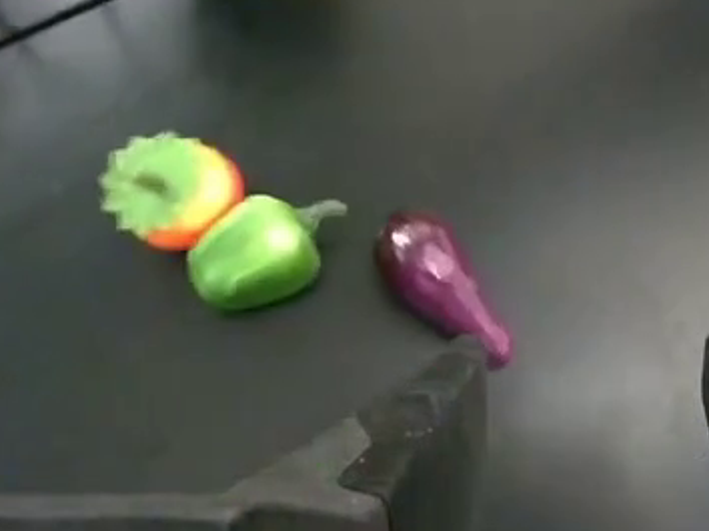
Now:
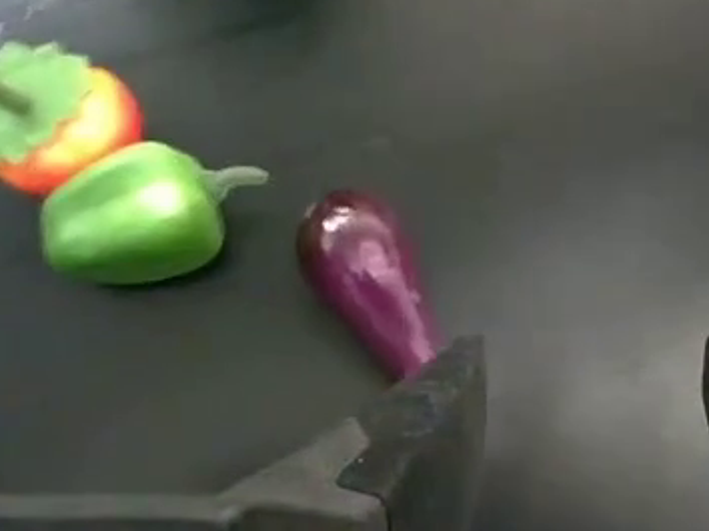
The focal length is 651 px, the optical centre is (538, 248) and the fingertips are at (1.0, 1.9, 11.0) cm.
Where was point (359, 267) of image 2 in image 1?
[430, 268]
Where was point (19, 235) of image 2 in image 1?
[174, 281]
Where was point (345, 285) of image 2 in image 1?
[422, 283]
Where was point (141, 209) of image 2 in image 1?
[261, 249]
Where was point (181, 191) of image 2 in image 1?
[288, 231]
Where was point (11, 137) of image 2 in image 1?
[155, 210]
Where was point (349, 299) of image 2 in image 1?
[426, 294]
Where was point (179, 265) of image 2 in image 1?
[293, 285]
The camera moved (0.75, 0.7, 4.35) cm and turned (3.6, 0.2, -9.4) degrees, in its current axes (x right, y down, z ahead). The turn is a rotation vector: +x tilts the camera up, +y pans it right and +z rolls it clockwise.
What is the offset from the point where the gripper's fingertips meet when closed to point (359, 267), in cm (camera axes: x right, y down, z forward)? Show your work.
Same point in image 1: (430, 268)
Lens distortion: small
Without the rotation = (430, 268) rotated by (-3.6, -0.2, 9.4) degrees = (422, 291)
Shift in x = 422 − 359 = 63 px
Pixels from centre = 422 − 538 = -116 px
Depth = (focal length × move right − pixels from centre × move ahead) / shift = (651 × 0.75 − (-116) × 4.35) / 63 = (488.25 − (-504.6)) / 63 = 992.85 / 63 = 15.8 cm
Right of the camera = (x − centre x) × depth / focal length = (359 − 538) × 15.8 / 651 = -4.3 cm
Down from the camera = (y − centre y) × depth / focal length = (267 − 248) × 15.8 / 651 = 0.5 cm
Offset = (right, down, depth) − fingertips = (-4.3, 0.5, 15.8) − (1.0, 1.9, 11.0) = (-5.3, -1.4, 4.8) cm
Is that point where the fingertips would close? no
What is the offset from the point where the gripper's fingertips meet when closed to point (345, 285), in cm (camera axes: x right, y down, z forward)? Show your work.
Same point in image 1: (422, 283)
Lens distortion: small
Without the rotation = (422, 283) rotated by (-3.6, -0.2, 9.4) degrees = (412, 304)
Shift in x = 412 − 345 = 67 px
Pixels from centre = 412 − 538 = -126 px
Depth = (focal length × move right − pixels from centre × move ahead) / shift = (651 × 0.75 − (-126) × 4.35) / 67 = (488.25 − (-548.1)) / 67 = 1036.35 / 67 = 15.5 cm
Right of the camera = (x − centre x) × depth / focal length = (345 − 538) × 15.5 / 651 = -4.6 cm
Down from the camera = (y − centre y) × depth / focal length = (285 − 248) × 15.5 / 651 = 0.9 cm
Offset = (right, down, depth) − fingertips = (-4.6, 0.9, 15.5) − (1.0, 1.9, 11.0) = (-5.6, -1.0, 4.5) cm
Is that point where the fingertips would close? no
